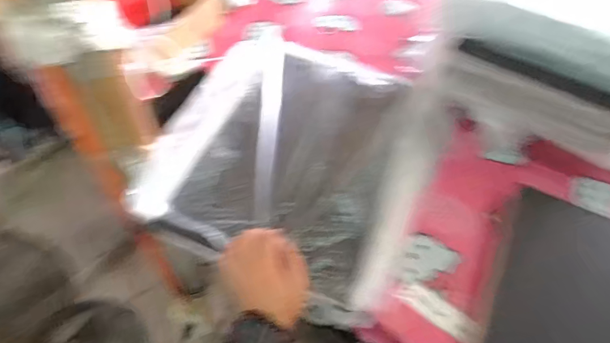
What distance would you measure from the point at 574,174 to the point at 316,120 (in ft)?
1.326

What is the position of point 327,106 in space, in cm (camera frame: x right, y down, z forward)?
(3.4, -10.0, 58.1)

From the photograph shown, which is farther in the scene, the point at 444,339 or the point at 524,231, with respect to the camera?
the point at 524,231

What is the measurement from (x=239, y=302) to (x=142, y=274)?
0.884m

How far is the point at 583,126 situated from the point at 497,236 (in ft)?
0.609

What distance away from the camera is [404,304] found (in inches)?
17.33

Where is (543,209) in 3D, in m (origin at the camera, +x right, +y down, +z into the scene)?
(0.336, 0.054, 0.532)

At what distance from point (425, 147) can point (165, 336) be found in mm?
1030

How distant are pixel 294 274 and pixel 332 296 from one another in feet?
0.170

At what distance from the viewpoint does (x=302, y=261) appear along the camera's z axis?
42.0 centimetres

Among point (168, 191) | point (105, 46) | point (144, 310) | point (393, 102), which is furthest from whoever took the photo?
point (144, 310)

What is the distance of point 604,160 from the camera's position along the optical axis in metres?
0.528

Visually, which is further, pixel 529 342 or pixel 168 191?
pixel 529 342

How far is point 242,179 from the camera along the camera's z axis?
1.623ft

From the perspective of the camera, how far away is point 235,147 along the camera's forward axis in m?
0.519

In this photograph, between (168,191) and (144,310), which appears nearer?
(168,191)

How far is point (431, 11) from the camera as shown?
2.459ft

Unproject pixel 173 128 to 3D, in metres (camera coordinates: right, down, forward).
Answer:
(-0.183, -0.060, 0.525)

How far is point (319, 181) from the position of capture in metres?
0.496

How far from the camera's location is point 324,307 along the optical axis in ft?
1.378

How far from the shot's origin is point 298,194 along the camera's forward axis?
49.3 cm

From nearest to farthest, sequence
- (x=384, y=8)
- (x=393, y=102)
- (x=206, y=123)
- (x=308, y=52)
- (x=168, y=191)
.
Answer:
(x=168, y=191)
(x=206, y=123)
(x=393, y=102)
(x=308, y=52)
(x=384, y=8)

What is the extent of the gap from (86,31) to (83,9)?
0.75 inches
